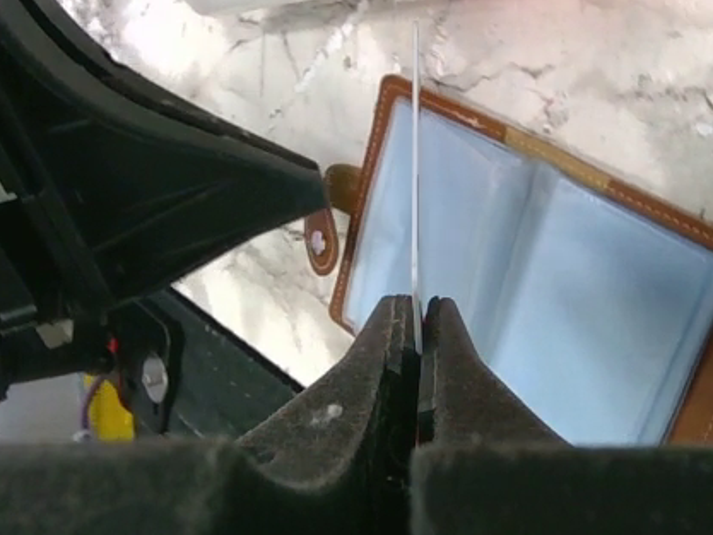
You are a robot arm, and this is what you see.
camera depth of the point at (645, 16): 19.5 cm.
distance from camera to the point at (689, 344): 18.8 cm.
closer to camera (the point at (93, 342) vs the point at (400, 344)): The point at (400, 344).
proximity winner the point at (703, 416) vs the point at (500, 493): The point at (500, 493).
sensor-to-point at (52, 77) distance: 20.1 cm.
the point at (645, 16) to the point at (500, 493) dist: 19.6 cm.
